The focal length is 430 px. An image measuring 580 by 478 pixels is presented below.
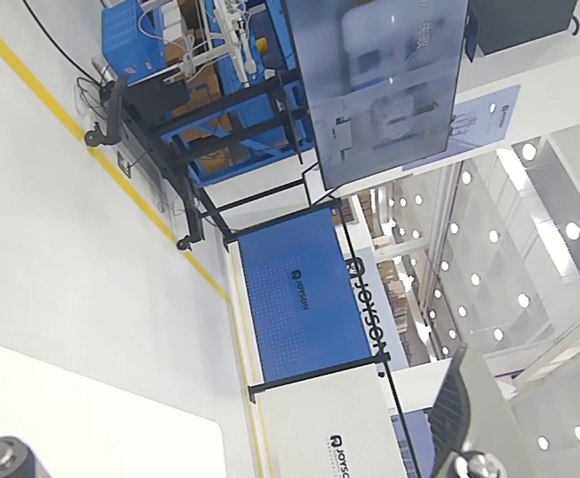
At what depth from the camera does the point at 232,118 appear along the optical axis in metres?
2.763

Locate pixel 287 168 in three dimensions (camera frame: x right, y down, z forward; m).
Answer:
(-0.023, -0.539, 3.509)

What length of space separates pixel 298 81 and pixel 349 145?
0.479 m

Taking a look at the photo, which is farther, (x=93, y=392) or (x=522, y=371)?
(x=522, y=371)

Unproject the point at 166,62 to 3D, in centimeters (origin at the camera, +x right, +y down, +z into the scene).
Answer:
(-74.0, -104.5, 271.7)

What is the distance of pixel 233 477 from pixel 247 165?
7.320 ft

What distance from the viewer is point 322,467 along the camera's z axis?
285.9 centimetres

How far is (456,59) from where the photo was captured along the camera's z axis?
2.435 meters

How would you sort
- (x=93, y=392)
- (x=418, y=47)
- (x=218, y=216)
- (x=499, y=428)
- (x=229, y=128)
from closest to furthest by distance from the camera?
(x=499, y=428) < (x=93, y=392) < (x=418, y=47) < (x=229, y=128) < (x=218, y=216)

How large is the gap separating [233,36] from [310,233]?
1.830 m

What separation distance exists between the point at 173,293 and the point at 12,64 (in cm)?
132.6

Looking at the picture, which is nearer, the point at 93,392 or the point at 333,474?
the point at 93,392

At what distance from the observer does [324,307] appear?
11.575ft

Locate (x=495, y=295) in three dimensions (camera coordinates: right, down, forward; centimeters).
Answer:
(289.5, 79.3, 613.3)

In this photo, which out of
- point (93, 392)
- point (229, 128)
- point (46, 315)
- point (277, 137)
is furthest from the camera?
point (277, 137)

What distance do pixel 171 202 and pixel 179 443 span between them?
240.3cm

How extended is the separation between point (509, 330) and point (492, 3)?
14.495 ft

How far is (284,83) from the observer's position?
2475 mm

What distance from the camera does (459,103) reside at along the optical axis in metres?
3.565

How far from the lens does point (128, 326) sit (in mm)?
1828

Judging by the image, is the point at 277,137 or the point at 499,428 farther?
the point at 277,137

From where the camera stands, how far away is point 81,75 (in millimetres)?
2220

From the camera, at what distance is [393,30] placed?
221.2 cm
